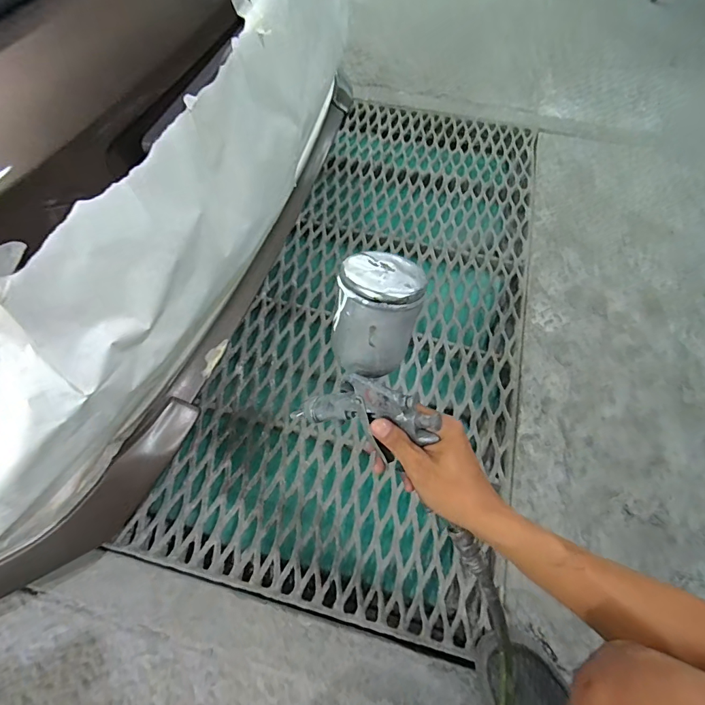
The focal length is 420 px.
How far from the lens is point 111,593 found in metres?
0.586

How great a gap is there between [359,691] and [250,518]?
10.58 inches

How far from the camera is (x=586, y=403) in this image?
28.87 inches

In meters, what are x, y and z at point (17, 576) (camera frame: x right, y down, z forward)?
(-0.454, 0.304, 0.565)

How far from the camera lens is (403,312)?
35.5 centimetres

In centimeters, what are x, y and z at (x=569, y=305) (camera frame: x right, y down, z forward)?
(43.7, -9.5, 84.1)

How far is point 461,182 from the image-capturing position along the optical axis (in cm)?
102.8

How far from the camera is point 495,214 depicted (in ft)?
3.231

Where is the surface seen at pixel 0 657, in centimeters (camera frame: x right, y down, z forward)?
(-47.0, 40.6, 55.6)

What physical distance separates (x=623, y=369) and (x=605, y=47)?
1111 millimetres

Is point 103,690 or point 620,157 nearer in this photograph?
point 103,690

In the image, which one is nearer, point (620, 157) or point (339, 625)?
point (339, 625)

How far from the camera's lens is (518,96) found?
1.182m

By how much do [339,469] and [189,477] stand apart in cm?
24.3

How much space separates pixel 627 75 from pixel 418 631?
1560 millimetres

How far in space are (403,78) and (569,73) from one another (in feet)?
1.600

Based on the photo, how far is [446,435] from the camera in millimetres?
362

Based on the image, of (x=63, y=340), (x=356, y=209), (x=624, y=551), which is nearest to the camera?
(x=63, y=340)

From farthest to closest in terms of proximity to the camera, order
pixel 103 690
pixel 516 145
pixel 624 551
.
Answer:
pixel 516 145
pixel 624 551
pixel 103 690

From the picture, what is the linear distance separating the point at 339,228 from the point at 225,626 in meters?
0.770

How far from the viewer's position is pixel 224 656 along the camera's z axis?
55.8 centimetres

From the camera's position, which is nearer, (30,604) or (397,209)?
(30,604)

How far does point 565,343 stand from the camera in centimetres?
79.4
